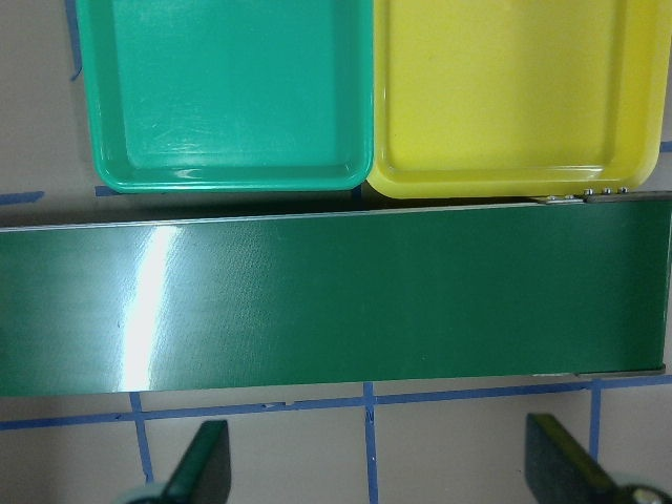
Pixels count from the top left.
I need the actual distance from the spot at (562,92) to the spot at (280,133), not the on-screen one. roughly 26.0 cm
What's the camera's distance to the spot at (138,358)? roughly 42.8 cm
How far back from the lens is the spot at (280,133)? roughly 45.0 cm
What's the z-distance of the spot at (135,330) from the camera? roughly 42.4 cm
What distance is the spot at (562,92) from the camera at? roughly 44.5 cm
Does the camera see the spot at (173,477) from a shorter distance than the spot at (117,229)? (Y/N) Y
